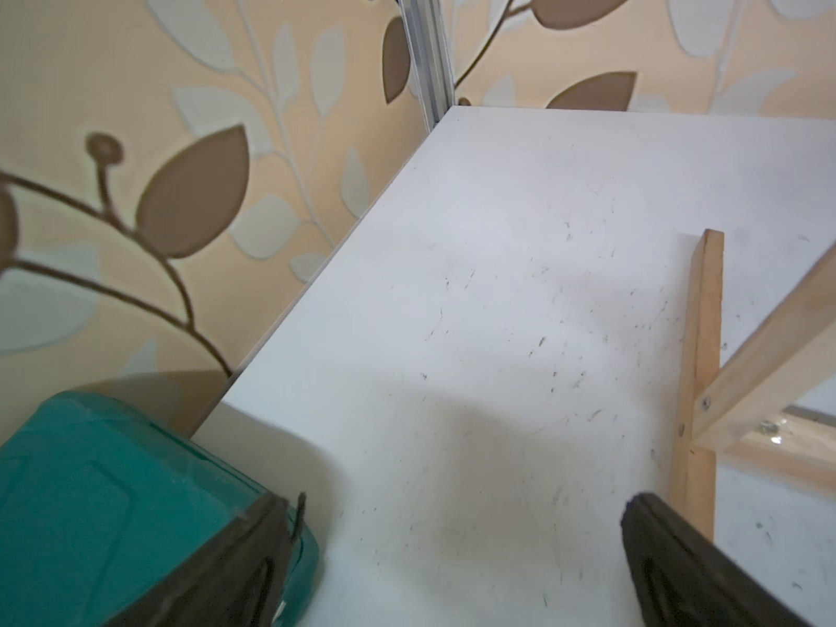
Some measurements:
1. What lateral correction lines the TCP up with the stem at (130, 299) in inches?
left by 8.5
2. With 13 in more along my pointing direction, would I still be short of the stem at (130, 299)?
Nope
